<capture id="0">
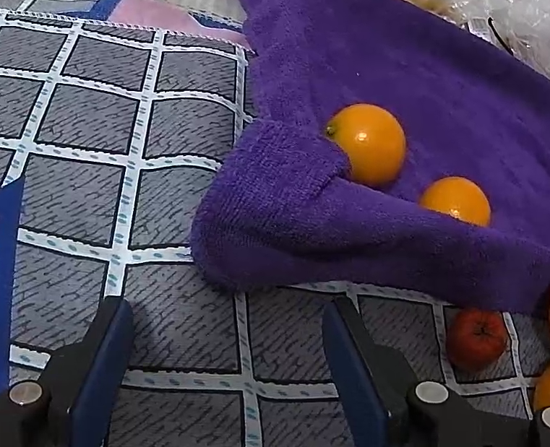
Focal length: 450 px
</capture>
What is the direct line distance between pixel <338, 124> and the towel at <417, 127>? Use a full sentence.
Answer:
In the real scene, pixel <338, 124> and the towel at <417, 127> are separated by 8.8 cm, point to point.
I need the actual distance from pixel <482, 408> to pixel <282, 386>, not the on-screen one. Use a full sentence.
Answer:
The straight-line distance between pixel <482, 408> and pixel <282, 386> is 8.4 cm.
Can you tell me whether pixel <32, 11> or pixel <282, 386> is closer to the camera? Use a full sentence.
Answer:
In the depth comparison of pixel <32, 11> and pixel <282, 386>, the closer one is pixel <282, 386>.
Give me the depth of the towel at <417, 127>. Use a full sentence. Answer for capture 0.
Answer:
From where the picture was taken, the towel at <417, 127> is about 23.7 cm away.
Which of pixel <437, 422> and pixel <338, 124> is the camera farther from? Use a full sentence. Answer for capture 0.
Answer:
Of pixel <437, 422> and pixel <338, 124>, the more distant from the viewpoint is pixel <338, 124>.
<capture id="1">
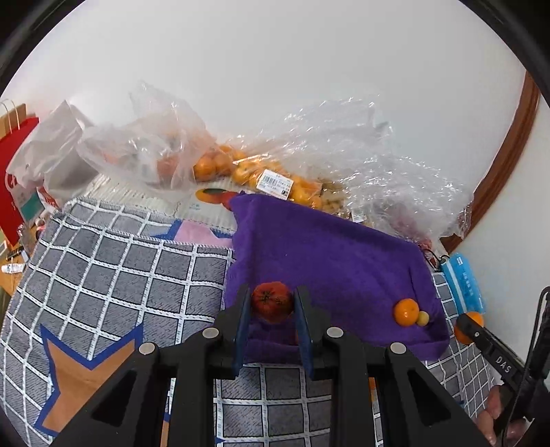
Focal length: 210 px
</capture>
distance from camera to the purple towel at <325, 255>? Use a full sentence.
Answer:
In camera coordinates, the purple towel at <325, 255> has a depth of 29.9 cm.
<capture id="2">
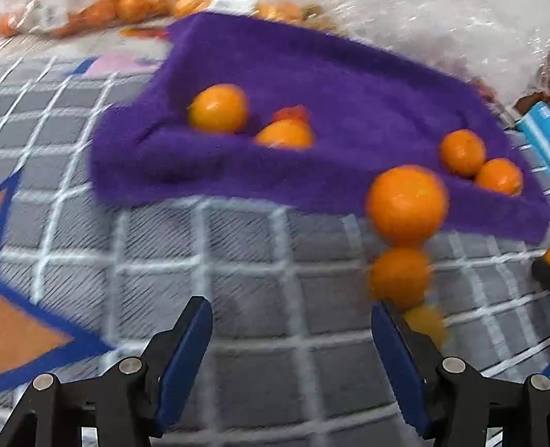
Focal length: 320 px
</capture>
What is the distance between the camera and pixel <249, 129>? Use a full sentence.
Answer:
The estimated depth of pixel <249, 129> from the camera is 20.4 cm.
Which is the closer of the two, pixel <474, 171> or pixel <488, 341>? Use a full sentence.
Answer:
In the comparison between pixel <474, 171> and pixel <488, 341>, the closer to the camera is pixel <488, 341>.
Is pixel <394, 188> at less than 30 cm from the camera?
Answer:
yes
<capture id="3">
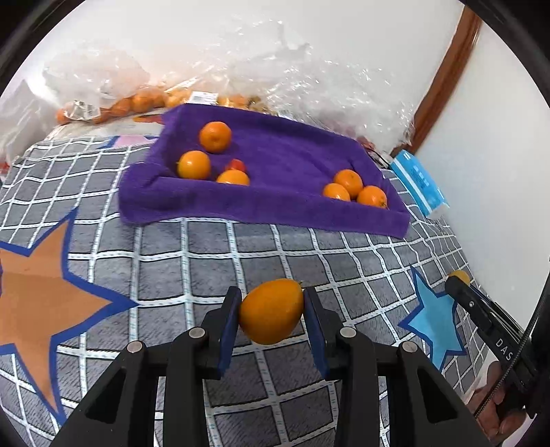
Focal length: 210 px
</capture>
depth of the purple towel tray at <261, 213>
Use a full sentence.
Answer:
The range from the camera to the purple towel tray at <261, 213> is 19.3 cm.
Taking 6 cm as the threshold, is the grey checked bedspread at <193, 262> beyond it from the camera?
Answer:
yes
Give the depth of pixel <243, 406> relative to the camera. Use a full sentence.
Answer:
The z-distance from the camera to pixel <243, 406> is 9.8 cm.
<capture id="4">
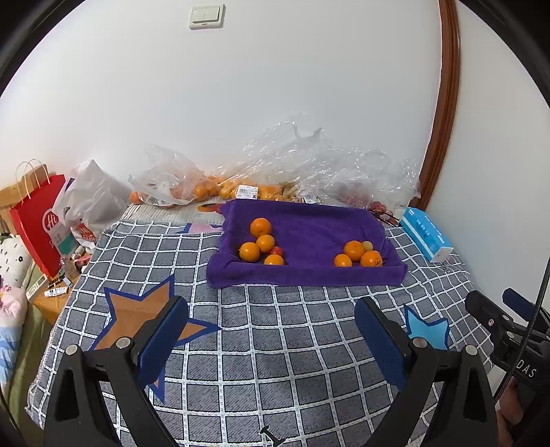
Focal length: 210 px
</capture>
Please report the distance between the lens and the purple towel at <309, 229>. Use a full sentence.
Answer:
The distance between the lens and the purple towel at <309, 229> is 45.4 cm.
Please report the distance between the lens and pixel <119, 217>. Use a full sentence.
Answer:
The camera sees pixel <119, 217> at a depth of 49.0 cm.
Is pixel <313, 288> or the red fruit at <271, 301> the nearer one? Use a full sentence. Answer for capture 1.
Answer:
Of pixel <313, 288> and the red fruit at <271, 301>, the camera is closer to the red fruit at <271, 301>.
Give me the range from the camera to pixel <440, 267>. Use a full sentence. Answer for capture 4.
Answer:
The estimated depth of pixel <440, 267> from the camera is 40.2 cm.
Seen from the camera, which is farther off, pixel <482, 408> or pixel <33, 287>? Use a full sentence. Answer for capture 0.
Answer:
Comparing pixel <33, 287> and pixel <482, 408>, the more distant object is pixel <482, 408>.
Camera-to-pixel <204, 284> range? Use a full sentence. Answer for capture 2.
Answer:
The range from the camera to pixel <204, 284> is 13.8 cm.
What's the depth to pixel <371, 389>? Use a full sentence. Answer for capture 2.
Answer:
Pixel <371, 389> lies at roughly 12.4 cm from the camera.
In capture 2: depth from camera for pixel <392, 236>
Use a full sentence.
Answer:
Pixel <392, 236> sits 15.0 cm from the camera.
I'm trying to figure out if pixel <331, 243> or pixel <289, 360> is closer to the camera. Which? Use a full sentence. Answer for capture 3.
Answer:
Between pixel <289, 360> and pixel <331, 243>, the nearer to the camera turns out to be pixel <289, 360>.
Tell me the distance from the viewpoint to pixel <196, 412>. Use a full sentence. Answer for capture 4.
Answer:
The camera is separated from pixel <196, 412> by 16.0 cm.
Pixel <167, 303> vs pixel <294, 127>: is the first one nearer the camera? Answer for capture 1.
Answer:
yes
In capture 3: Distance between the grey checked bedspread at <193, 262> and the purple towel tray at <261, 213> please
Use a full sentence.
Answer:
The Euclidean distance from the grey checked bedspread at <193, 262> to the purple towel tray at <261, 213> measures 7.6 cm.
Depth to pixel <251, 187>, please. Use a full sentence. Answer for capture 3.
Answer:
The z-distance from the camera to pixel <251, 187> is 17.6 cm.
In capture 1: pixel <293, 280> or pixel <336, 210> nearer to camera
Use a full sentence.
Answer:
Looking at pixel <293, 280> and pixel <336, 210>, what sits nearer the lens is pixel <293, 280>.
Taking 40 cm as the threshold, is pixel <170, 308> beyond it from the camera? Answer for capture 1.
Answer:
no
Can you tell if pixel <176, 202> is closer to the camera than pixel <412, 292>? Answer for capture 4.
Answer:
no
